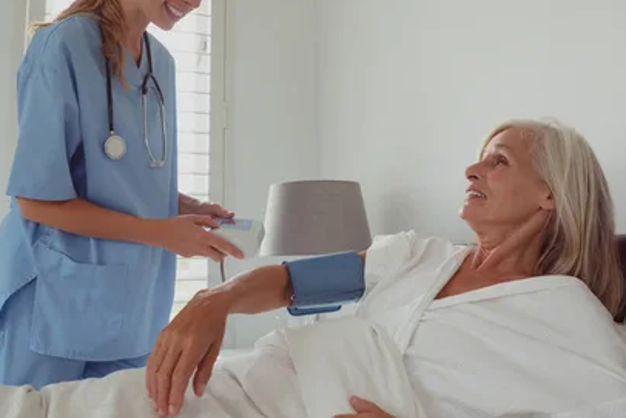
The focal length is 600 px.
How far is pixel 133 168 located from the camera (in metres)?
1.25

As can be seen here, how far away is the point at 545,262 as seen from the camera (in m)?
1.15

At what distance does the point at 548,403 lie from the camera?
899 millimetres

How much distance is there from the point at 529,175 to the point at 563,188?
0.06 m

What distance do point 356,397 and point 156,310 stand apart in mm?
569

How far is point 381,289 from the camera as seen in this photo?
46.0 inches

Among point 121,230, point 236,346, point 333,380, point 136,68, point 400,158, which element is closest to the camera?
point 333,380

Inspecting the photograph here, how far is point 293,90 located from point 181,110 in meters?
0.51

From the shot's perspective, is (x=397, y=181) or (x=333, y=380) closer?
(x=333, y=380)

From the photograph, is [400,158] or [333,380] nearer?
[333,380]

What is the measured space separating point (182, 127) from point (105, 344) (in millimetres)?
1408

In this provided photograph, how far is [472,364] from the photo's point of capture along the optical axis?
97cm

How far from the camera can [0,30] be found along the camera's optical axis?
215cm

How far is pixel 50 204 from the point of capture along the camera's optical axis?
1.11m

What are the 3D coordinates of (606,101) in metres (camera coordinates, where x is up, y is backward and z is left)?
(0.23, -1.30, -0.63)

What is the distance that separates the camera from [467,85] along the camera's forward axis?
171 centimetres

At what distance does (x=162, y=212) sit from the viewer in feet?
4.42

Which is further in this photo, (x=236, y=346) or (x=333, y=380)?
(x=236, y=346)

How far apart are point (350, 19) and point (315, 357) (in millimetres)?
1743

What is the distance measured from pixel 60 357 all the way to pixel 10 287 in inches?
6.3

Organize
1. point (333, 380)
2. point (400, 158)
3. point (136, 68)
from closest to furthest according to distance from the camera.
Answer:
point (333, 380) → point (136, 68) → point (400, 158)

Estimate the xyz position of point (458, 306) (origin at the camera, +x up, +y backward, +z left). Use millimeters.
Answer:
(-164, -1044, -247)

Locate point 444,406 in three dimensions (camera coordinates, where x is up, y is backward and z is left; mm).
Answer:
(-311, -978, -208)
